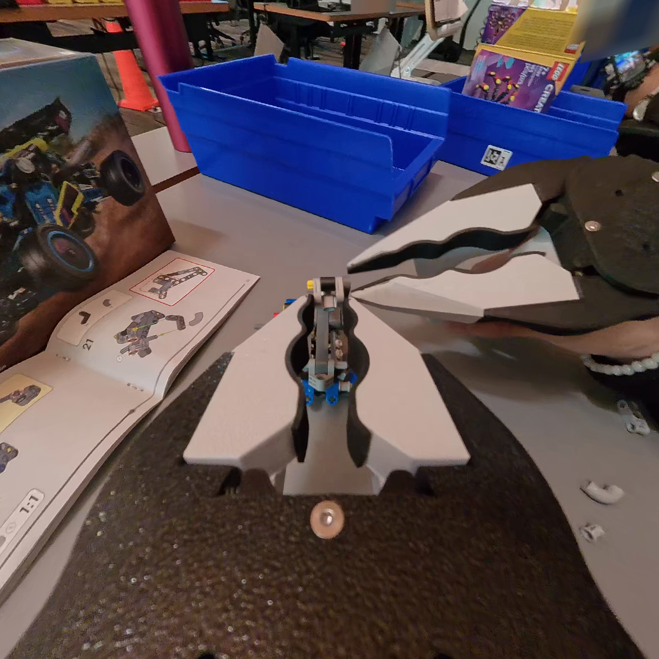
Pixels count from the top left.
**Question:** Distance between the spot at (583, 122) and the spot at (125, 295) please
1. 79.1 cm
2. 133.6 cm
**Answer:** 1. 79.1 cm

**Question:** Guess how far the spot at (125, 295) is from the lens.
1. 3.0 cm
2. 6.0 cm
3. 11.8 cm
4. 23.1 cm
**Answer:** 4. 23.1 cm

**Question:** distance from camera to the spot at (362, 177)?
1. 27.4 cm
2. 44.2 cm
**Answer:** 1. 27.4 cm

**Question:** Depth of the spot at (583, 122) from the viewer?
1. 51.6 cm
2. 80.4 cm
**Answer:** 1. 51.6 cm

